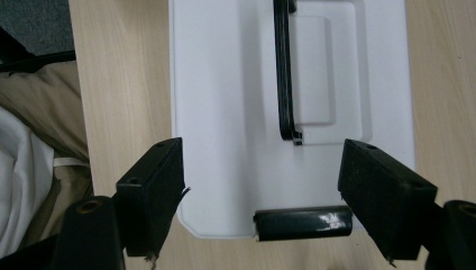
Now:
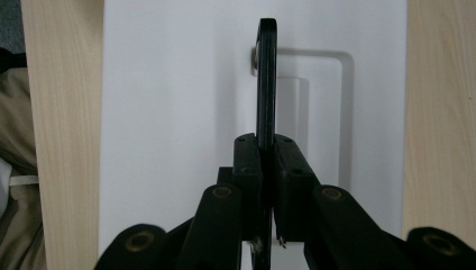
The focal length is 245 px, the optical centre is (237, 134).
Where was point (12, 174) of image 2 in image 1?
[55, 157]
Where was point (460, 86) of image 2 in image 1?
[450, 47]
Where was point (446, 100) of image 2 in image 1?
[439, 60]
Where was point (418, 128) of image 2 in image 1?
[417, 86]
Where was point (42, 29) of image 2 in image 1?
[86, 18]
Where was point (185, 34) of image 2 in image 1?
out of view
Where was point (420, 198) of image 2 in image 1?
[425, 147]
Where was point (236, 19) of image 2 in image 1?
out of view
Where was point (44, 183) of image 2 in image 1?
[93, 152]
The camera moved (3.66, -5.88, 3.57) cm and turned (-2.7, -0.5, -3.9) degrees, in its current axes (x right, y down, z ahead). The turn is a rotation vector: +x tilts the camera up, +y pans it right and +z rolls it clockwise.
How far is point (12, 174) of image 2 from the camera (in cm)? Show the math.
Same point in image 1: (55, 157)
Lens distortion: small
With the camera's turn undone = (55, 157) rotated by (2.7, 0.5, 3.9) degrees = (58, 133)
Shift in x = 58 - 12 = 46 px
Pixels from centre = 58 - 237 = -179 px
Depth = (focal length * move right - pixels from centre * move ahead) / shift = (245 * 3.66 - (-179) * 3.57) / 46 = (896.7 - (-639.03)) / 46 = 1535.73 / 46 = 33.4 cm
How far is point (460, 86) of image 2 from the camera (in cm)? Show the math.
Same point in image 1: (450, 47)
Lens distortion: small
With the camera's turn undone = (450, 47) rotated by (2.7, 0.5, 3.9) degrees = (463, 48)
Shift in y = 48 - 86 = -38 px
Pixels from centre = 48 - 134 = -86 px
Depth = (focal length * move down - pixels from centre * move ahead) / shift = (245 * (-5.88) - (-86) * 3.57) / (-38) = (-1440.6 - (-307.02)) / (-38) = -1133.58 / (-38) = 29.8 cm
